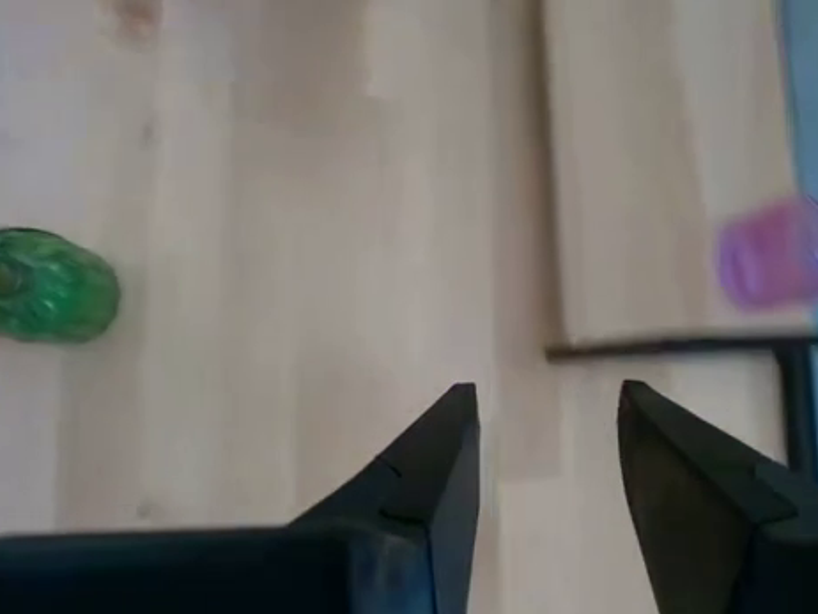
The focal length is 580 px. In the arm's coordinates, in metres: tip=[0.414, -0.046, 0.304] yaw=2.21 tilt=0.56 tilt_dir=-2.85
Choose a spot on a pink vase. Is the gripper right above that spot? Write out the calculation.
Pink vase: pixel (783, 259)
Where the gripper would land: (416, 413)
Error right in the image ≈ 0.235 m
Error up in the image ≈ 0.101 m
Image right, in the arm's axes = (cos(yaw), sin(yaw)) = (cos(2.21), sin(2.21)) = (-0.597, 0.803)
Image up, in the arm's axes = (-sin(yaw), cos(yaw)) = (-0.803, -0.597)
Move = error right × image right + error up × image up = 0.235 × (-0.597, 0.803) + 0.101 × (-0.803, -0.597) = (-0.221, 0.128) m
New position = tip + move = (0.414, -0.046) + (-0.221, 0.128) = (0.193, 0.082) m
Distance to move = √((-0.221)² + 0.128²) = 0.255 m
Lined up (within 0.02 m)? 0.255 ≥ 0.02, so no
